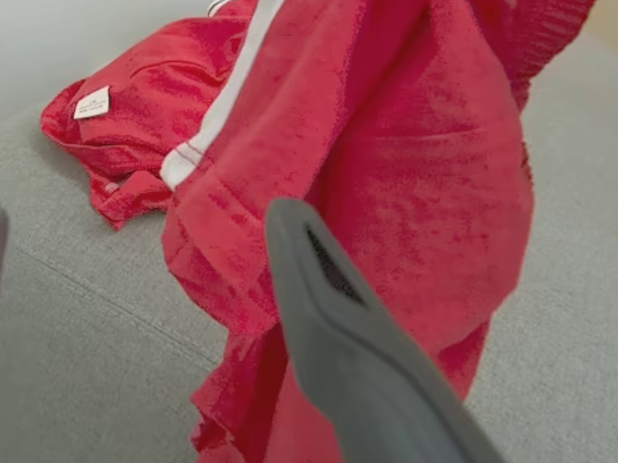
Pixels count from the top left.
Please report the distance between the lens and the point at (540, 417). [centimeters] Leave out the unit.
41.6
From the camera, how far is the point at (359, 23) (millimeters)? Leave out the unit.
187
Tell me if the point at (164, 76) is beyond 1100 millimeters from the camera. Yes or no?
no
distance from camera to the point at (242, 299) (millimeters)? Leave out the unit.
187
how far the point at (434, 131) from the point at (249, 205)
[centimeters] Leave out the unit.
5.4
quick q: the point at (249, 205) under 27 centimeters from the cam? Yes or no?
yes
